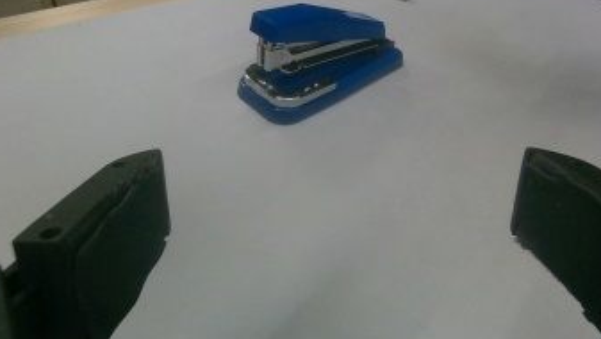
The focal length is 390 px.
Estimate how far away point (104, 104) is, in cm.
25.6
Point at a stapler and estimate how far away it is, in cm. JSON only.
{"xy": [327, 52], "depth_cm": 27.2}
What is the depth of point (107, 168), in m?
0.080
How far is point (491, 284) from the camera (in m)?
0.173
